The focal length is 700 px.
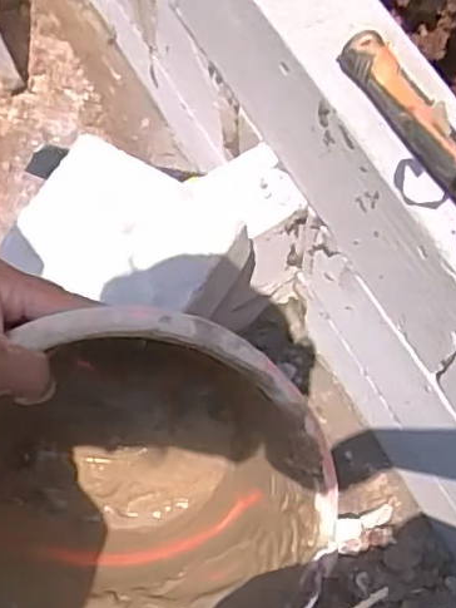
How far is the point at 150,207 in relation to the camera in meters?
0.72

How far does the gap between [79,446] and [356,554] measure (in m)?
0.69

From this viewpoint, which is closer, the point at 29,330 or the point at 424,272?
the point at 29,330

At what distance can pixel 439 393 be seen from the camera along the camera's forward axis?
761 millimetres

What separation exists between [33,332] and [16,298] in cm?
1.9

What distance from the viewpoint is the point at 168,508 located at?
558 mm

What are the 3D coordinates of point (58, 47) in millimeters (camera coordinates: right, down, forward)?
(-343, -518, 1489)

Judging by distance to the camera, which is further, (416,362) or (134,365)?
(416,362)

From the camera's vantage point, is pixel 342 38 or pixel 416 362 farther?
pixel 416 362

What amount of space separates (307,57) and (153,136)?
2.440ft

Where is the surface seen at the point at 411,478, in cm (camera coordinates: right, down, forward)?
(29.1, 27.6, 108.6)

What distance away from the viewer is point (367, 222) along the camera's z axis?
0.71 metres

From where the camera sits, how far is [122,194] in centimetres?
72.7

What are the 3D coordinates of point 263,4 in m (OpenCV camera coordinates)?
(0.035, -0.286, 0.698)

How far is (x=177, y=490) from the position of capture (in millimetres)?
553

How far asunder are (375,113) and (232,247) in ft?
0.64

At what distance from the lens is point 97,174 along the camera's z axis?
0.73 metres

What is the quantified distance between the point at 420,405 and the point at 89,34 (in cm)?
103.7

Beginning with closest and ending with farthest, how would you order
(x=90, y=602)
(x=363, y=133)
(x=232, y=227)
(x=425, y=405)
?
(x=90, y=602) < (x=363, y=133) < (x=232, y=227) < (x=425, y=405)

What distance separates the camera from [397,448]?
100.0cm

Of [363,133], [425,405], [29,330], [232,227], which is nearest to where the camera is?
[29,330]

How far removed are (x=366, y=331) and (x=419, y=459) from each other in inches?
8.03

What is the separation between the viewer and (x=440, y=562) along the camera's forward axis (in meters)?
1.05
